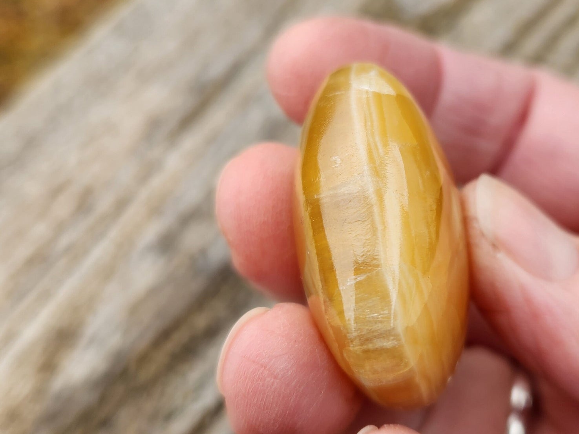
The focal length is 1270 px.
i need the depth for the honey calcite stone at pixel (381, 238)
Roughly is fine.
approximately 16 cm

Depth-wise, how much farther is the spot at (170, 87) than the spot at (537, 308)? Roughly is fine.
approximately 5 cm

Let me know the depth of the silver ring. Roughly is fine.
approximately 19 cm

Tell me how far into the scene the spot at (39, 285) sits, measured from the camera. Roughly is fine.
approximately 20 cm

